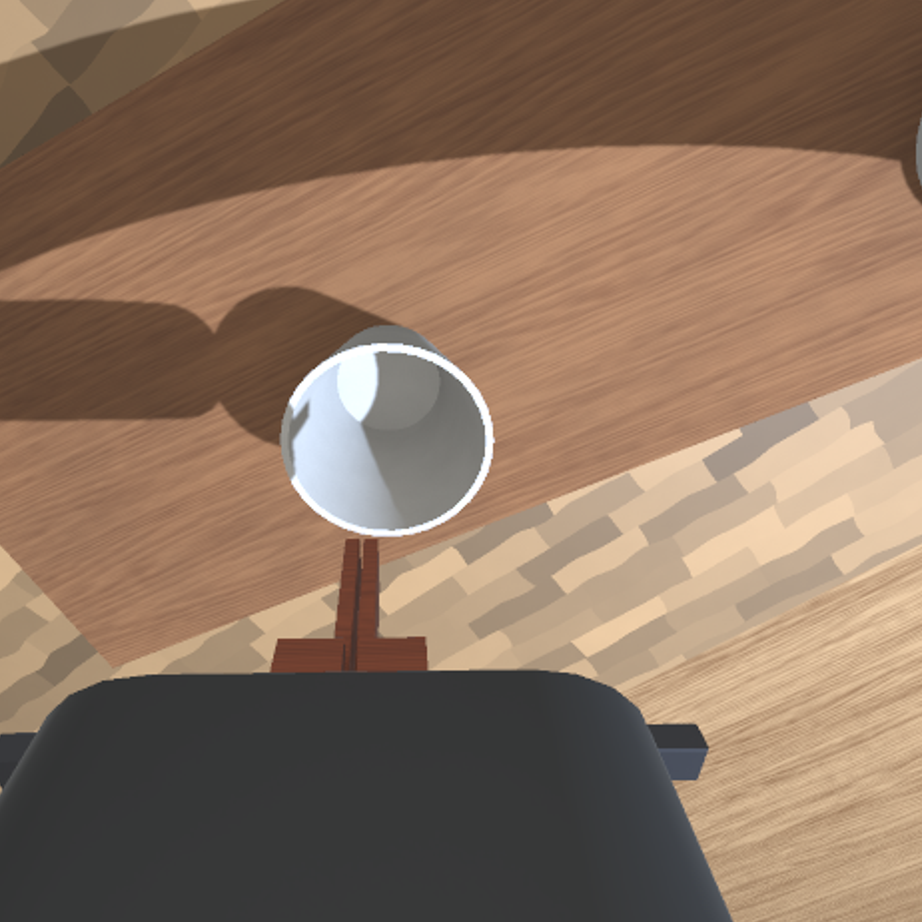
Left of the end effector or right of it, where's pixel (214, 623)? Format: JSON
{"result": "left"}
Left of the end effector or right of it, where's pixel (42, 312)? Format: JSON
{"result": "left"}
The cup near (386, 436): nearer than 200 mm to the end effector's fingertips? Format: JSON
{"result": true}
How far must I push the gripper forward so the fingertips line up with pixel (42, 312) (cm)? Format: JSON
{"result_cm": 15.5}
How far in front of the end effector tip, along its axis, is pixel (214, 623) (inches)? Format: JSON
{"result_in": 5.8}
